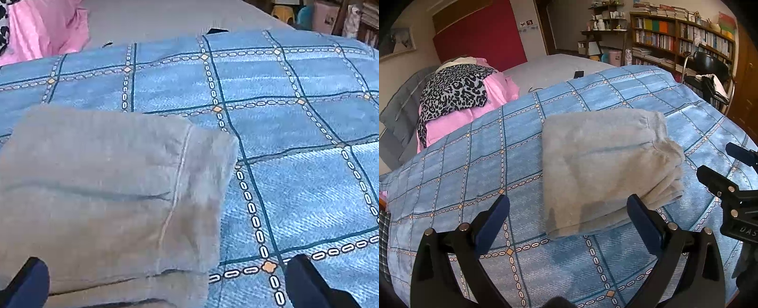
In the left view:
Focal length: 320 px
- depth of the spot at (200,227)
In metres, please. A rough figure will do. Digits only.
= 0.22
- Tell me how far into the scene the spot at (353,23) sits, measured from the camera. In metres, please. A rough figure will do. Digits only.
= 2.09
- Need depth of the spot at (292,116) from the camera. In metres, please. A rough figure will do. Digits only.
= 0.42
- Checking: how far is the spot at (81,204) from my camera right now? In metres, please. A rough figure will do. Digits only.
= 0.26
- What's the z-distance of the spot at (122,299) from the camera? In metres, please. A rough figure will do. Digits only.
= 0.19
